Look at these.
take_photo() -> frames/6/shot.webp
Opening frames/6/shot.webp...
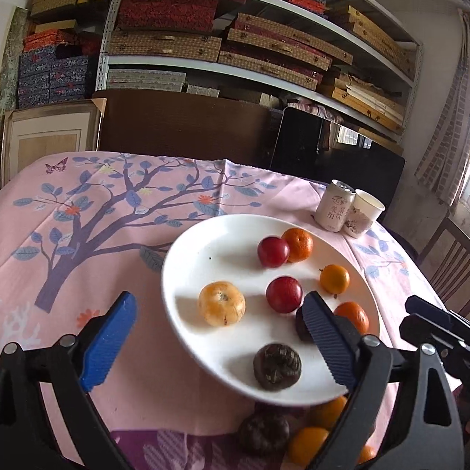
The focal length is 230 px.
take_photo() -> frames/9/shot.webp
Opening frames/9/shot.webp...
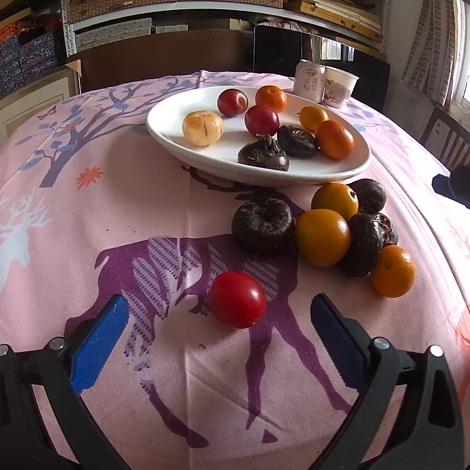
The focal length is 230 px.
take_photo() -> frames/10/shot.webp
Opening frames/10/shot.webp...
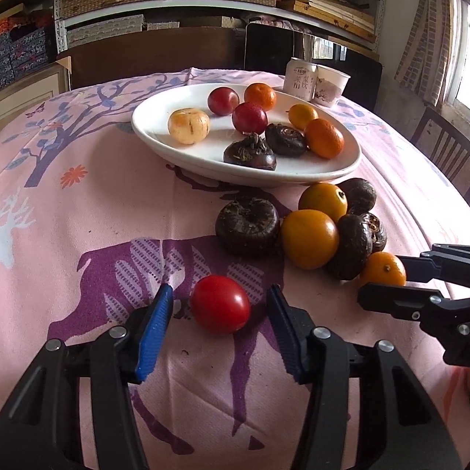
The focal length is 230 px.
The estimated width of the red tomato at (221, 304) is 1.2 inches.
